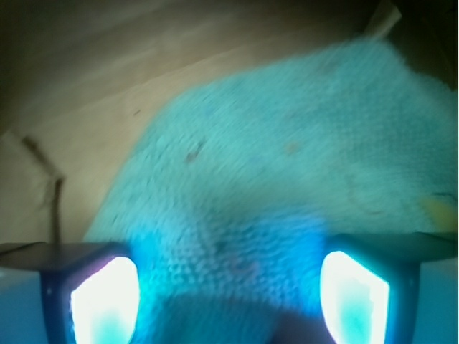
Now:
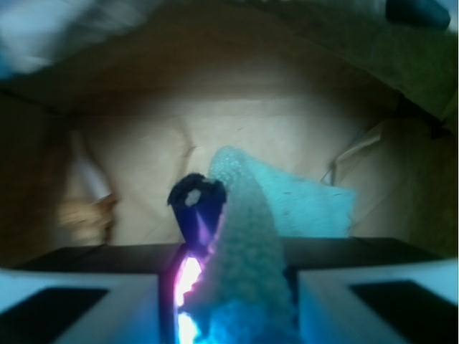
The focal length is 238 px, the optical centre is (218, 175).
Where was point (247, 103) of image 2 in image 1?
[135, 61]
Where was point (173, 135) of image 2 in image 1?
[21, 171]
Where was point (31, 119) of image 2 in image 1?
out of view
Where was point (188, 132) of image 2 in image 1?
[46, 155]
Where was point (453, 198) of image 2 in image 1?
out of view
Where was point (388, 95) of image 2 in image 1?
out of view
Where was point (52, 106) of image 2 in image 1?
out of view
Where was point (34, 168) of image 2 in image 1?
out of view
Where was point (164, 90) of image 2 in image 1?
out of view
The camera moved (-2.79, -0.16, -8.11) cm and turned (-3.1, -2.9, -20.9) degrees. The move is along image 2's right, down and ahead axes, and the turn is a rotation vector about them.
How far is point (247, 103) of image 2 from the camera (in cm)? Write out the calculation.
Same point in image 1: (135, 61)
Lens distortion: small
Without the rotation = (135, 61) rotated by (3.1, 2.9, 20.9) degrees = (195, 26)
Disparity in y = 26 - 103 = -77 px
Pixels from centre = 26 - 175 = -149 px
Depth = (focal length * move down - pixels from centre * move ahead) / disparity = (238 * (-0.16) - (-149) * (-8.11)) / (-77) = (-38.08 - 1208.39) / (-77) = -1246.47 / (-77) = 16.2 cm
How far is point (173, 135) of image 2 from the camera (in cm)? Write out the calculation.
Same point in image 1: (21, 171)
Lens distortion: too large to triangulate
Depth ~ 16.1 cm
